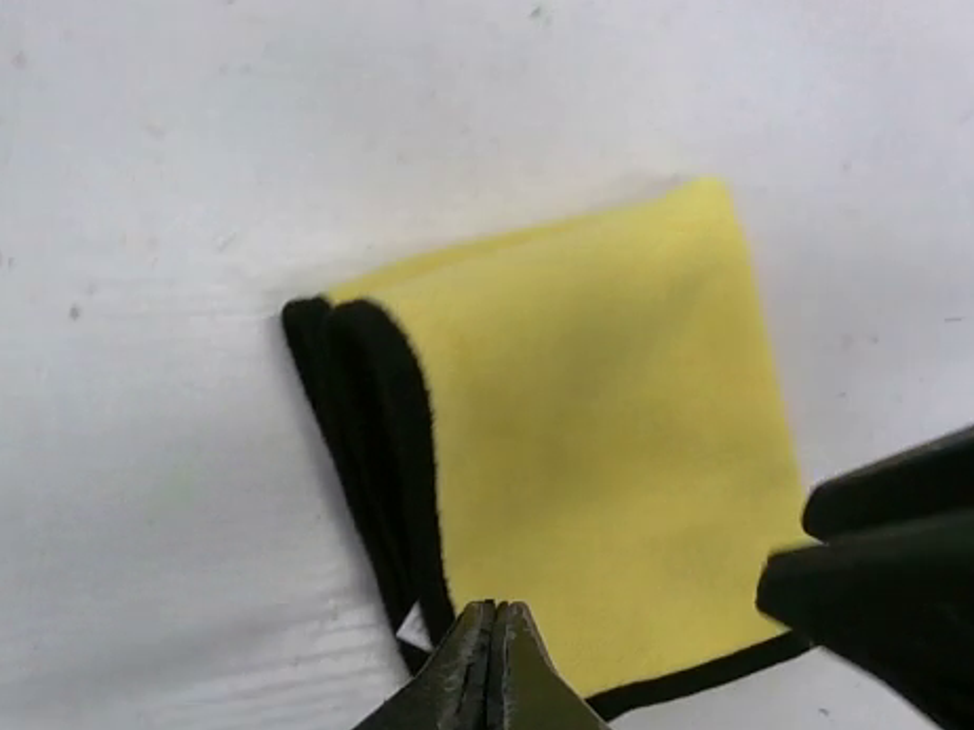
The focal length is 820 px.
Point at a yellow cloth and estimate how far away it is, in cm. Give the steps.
Pixel: (612, 448)
Endpoints: (527, 231), (647, 677)
Apparent size = sqrt((647 - 527)^2 + (677 - 231)^2) = 462 px
True size ≈ 14.1 cm
Distance from the camera = focal length * true size / apparent size = 820 * 14.1 / 462 = 25.0 cm
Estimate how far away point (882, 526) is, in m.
0.162
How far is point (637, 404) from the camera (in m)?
0.254
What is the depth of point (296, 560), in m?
0.223
